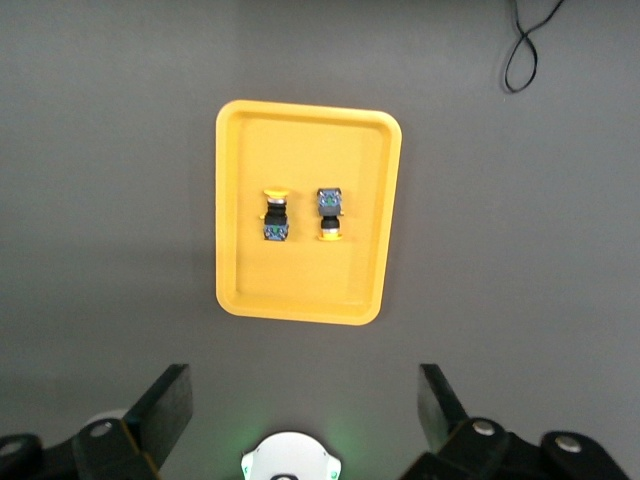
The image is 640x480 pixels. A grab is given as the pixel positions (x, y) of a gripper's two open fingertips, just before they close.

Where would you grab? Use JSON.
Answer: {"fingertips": [[313, 213], [349, 210]]}

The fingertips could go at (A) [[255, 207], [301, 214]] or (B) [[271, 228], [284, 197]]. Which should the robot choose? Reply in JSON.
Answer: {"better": "A", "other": "too_narrow"}

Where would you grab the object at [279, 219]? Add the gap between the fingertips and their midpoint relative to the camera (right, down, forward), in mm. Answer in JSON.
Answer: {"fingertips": [[261, 212], [295, 214]], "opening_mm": 53, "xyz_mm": [-70, -44, 608]}

